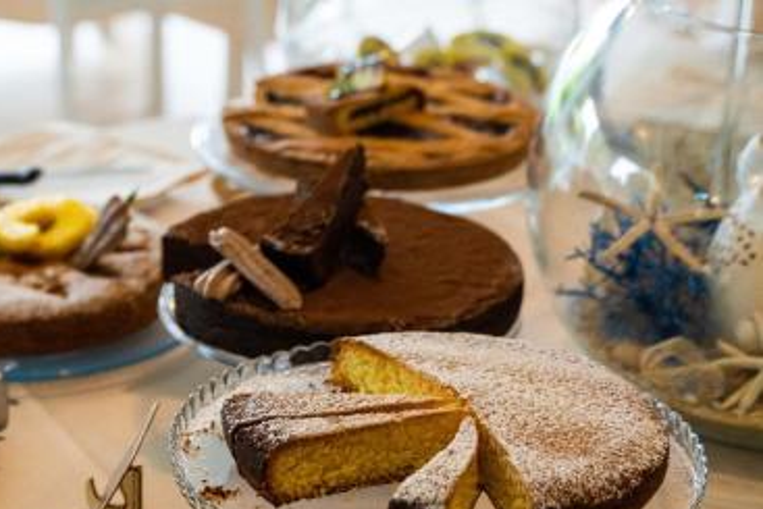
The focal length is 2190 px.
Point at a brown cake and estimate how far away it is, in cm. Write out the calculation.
Position in the image: (352, 296)
Edge pixels: (173, 283), (522, 279)
Size in pixels = √((522 - 173)² + (283 - 279)²) = 349 px
Actual size ≈ 25.8 cm
Distance from the camera = focal length · actual size / size in pixels = 2190 · 25.8 / 349 = 161.9 cm
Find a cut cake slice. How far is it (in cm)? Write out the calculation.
Position in the image: (333, 439)
Edge pixels: (229, 447), (456, 431)
Size in pixels = √((456 - 229)² + (447 - 431)²) = 228 px
Actual size ≈ 13.8 cm
Distance from the camera = focal length · actual size / size in pixels = 2190 · 13.8 / 228 = 132.6 cm
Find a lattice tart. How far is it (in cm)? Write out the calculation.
Position in the image: (385, 123)
Edge pixels: (223, 119), (531, 131)
Size in pixels = √((531 - 223)² + (131 - 119)²) = 308 px
Actual size ≈ 28.8 cm
Distance from the camera = focal length · actual size / size in pixels = 2190 · 28.8 / 308 = 204.8 cm
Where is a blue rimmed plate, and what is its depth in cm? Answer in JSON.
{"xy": [17, 370], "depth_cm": 167.6}
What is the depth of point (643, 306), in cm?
160.0
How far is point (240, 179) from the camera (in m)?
2.006
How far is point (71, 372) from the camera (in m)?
1.674
